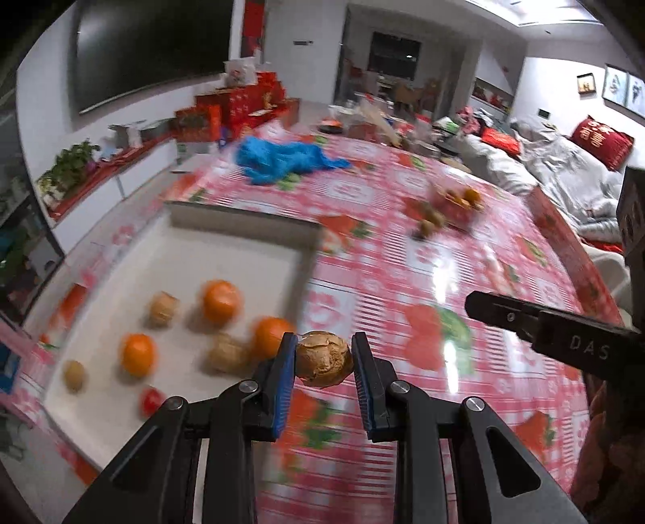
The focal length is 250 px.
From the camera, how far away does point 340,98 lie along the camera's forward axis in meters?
3.98

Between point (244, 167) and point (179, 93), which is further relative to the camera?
point (179, 93)

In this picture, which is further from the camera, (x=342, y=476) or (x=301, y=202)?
(x=301, y=202)

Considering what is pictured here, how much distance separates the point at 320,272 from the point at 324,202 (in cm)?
14.8

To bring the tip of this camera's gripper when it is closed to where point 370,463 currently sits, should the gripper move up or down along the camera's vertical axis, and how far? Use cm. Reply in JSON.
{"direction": "down", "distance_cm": 10.5}

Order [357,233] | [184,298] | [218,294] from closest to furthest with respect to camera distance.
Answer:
[218,294] → [184,298] → [357,233]

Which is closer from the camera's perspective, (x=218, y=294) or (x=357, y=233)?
(x=218, y=294)

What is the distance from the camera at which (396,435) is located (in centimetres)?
6.1

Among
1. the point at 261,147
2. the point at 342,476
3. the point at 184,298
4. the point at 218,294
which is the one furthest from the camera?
the point at 261,147

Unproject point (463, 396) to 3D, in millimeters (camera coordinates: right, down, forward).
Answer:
(129, 112, 184)

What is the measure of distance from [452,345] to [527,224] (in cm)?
48.7

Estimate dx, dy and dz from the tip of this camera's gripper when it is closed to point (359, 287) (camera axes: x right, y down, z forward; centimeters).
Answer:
(3.7, -2.2, 13.1)

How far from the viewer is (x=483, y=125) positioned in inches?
74.47

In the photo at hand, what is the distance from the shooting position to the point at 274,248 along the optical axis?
0.28 metres

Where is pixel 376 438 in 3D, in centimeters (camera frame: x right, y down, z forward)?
(1.6, 4.9, 6.2)

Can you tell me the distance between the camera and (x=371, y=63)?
3684 millimetres

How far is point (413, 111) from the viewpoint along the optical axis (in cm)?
386.4

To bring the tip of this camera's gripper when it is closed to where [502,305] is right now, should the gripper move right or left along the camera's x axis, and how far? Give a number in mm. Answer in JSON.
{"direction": "right", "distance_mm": 107}

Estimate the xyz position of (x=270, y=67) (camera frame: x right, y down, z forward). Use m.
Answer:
(-0.939, -3.611, 3.134)

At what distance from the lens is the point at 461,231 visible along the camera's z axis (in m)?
0.37

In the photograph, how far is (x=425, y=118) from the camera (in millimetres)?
766

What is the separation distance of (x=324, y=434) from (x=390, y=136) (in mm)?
841

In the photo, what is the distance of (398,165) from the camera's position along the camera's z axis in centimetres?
53.7

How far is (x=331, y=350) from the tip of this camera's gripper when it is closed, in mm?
26

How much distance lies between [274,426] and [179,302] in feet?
0.66

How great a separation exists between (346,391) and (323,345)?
10.3cm

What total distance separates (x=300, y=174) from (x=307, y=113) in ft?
11.63
